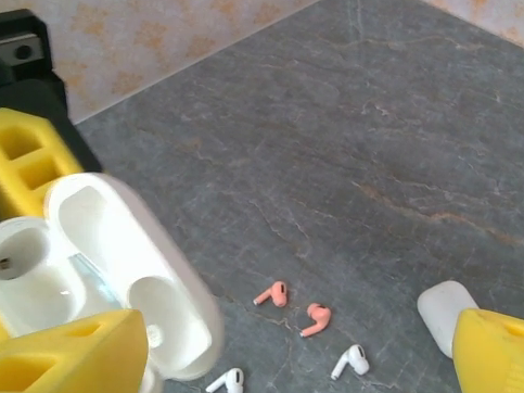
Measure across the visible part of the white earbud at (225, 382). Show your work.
True size ≈ 2.6 cm
Edge pixels: (213, 381), (243, 384)
Size in pixels = √((243 - 213)² + (384 - 381)²) = 30 px
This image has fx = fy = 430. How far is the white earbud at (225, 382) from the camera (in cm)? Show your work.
Depth = focal length × true size / size in pixels = 430 × 2.6 / 30 = 37.3 cm
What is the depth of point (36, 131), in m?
0.127
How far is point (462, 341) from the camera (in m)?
0.089
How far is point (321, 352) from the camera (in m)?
0.357
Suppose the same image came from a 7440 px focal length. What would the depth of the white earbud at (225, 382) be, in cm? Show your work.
Depth = focal length × true size / size in pixels = 7440 × 2.6 / 30 = 644.8 cm
